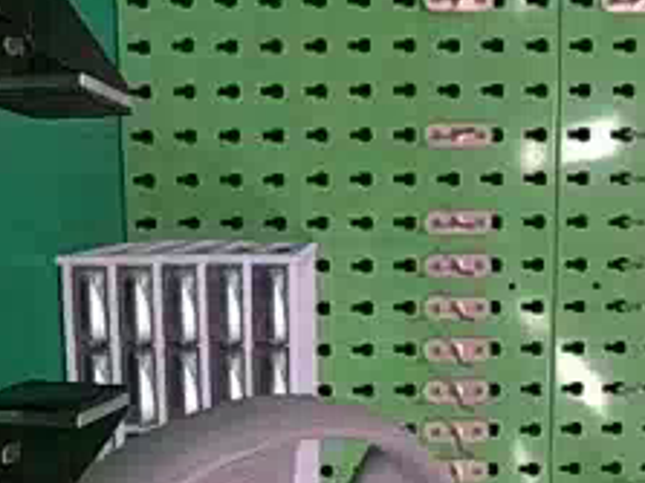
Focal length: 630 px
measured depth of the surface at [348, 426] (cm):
28
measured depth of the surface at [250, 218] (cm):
73
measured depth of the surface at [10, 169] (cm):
53
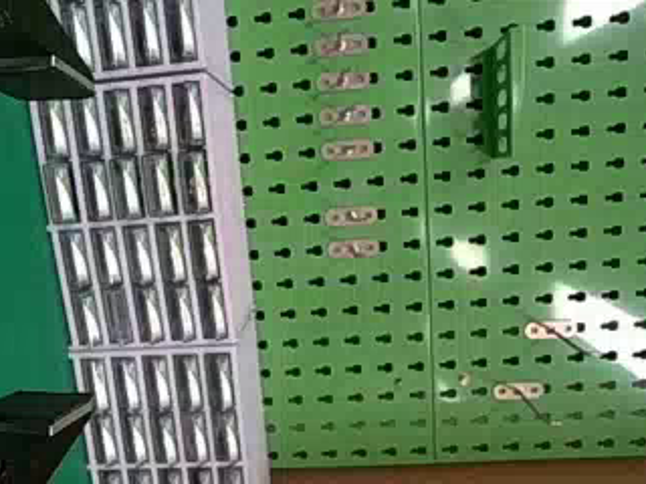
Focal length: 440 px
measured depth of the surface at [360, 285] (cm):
69
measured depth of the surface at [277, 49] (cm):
64
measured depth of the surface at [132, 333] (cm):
55
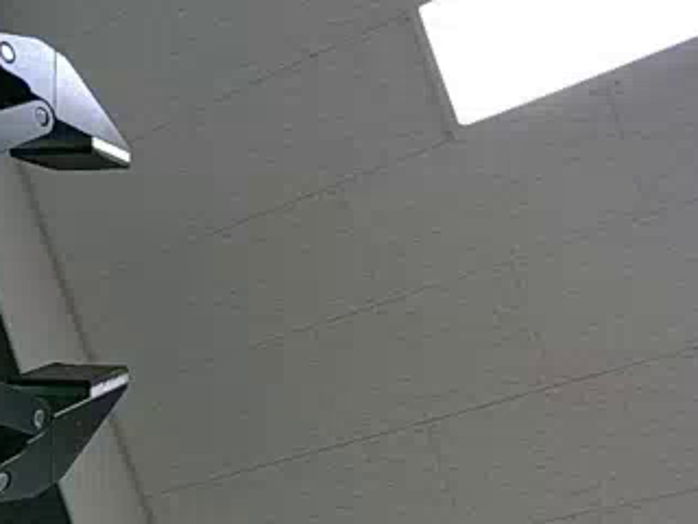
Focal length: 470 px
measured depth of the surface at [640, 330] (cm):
103
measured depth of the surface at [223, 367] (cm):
117
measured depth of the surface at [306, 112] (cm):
110
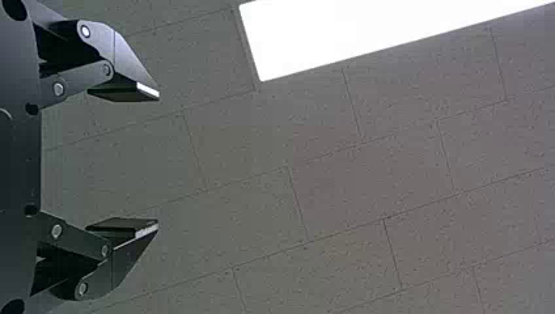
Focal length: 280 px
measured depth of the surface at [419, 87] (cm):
105
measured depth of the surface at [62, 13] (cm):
95
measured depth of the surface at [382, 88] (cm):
104
